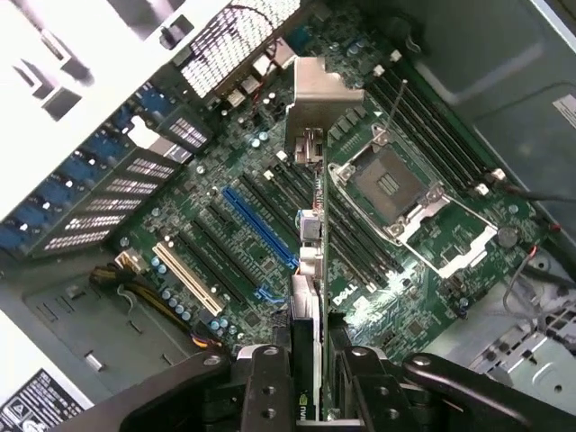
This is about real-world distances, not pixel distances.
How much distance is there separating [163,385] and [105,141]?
0.570ft

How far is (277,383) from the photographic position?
0.286 ft

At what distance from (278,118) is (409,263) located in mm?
186

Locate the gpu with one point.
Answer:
(311,262)

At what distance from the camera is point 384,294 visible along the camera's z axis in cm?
33.9

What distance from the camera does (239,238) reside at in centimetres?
33.7

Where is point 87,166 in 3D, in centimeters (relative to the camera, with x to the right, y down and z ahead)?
(-12.2, -3.3, 21.6)

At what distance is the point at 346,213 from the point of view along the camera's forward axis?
33.2 cm

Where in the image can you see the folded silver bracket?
[317,89]

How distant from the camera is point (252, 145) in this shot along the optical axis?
0.330m

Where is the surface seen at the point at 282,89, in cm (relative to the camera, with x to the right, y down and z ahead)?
(-0.5, -12.2, 33.1)

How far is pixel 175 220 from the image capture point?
1.102 ft

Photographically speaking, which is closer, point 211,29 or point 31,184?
point 31,184

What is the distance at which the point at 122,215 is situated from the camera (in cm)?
31.5

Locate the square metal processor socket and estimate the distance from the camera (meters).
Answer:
[397,189], 0.334 meters

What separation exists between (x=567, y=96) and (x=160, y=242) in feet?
1.068

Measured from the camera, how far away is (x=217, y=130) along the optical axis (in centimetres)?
33.0

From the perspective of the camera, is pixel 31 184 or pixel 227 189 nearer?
pixel 31 184

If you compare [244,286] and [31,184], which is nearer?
[31,184]

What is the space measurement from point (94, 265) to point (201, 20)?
219 mm

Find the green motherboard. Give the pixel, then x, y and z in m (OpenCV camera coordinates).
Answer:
[226,162], at (-0.057, -0.055, 0.334)
